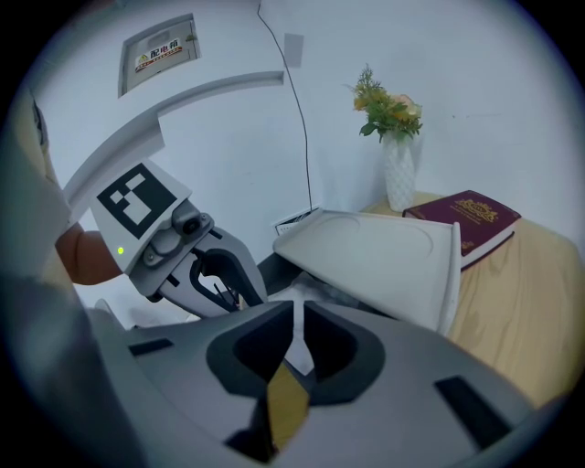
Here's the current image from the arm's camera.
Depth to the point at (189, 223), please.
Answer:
10.8 cm
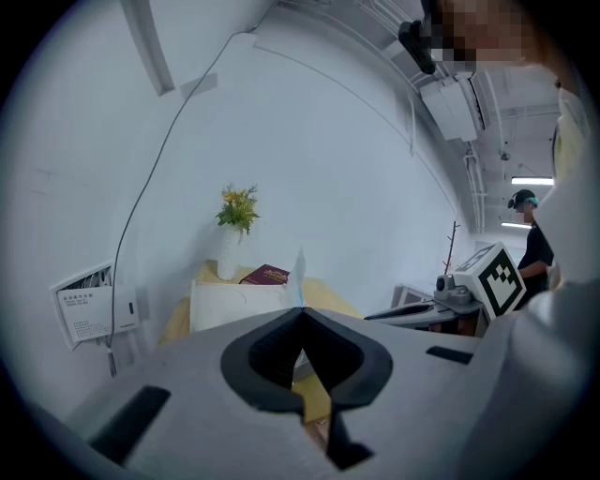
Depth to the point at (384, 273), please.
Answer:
104.8 cm
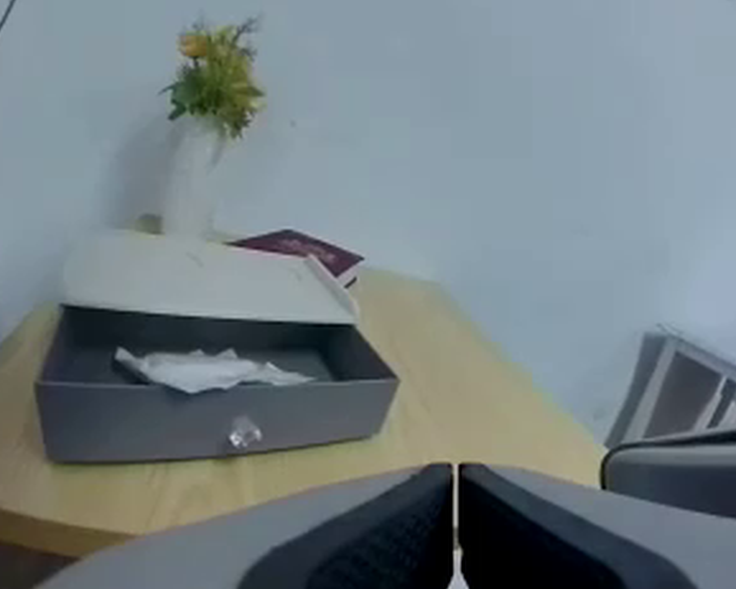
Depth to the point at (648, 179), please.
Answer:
91.4 cm
